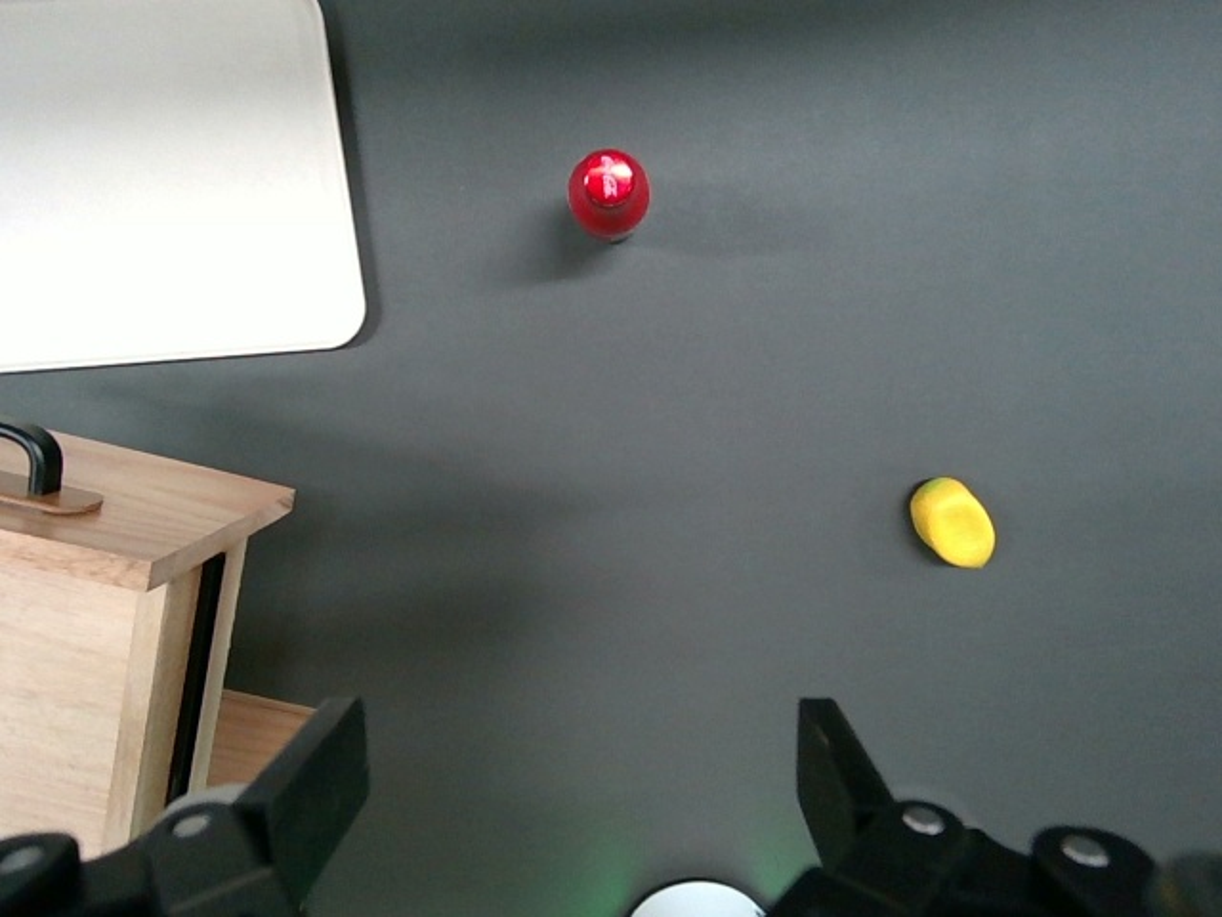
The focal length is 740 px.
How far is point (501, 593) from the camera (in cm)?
64.2
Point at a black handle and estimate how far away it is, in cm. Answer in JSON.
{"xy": [44, 453], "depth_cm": 34.2}
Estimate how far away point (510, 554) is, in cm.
63.3
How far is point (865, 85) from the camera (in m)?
0.552
